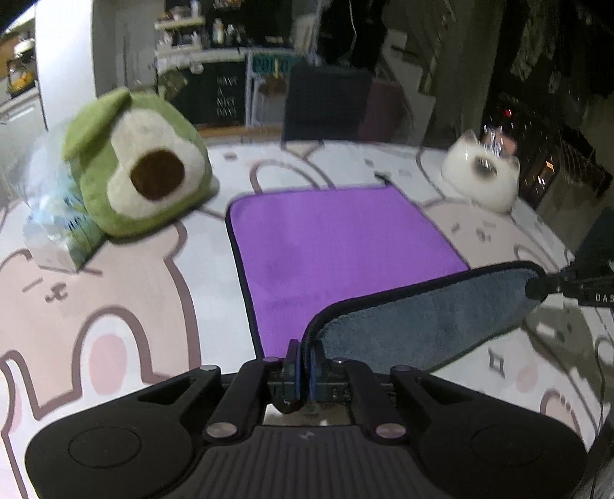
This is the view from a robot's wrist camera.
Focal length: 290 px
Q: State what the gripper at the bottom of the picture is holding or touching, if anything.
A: the dark edge of a folded mat
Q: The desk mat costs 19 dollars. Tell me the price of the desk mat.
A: 19 dollars
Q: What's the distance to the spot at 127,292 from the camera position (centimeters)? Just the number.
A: 25.9
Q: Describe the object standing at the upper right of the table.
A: It is a white, rounded object with small pointed ears like a cat's.
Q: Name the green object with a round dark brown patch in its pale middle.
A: It is a plush toy shaped like an avocado.
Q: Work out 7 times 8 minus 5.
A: 51
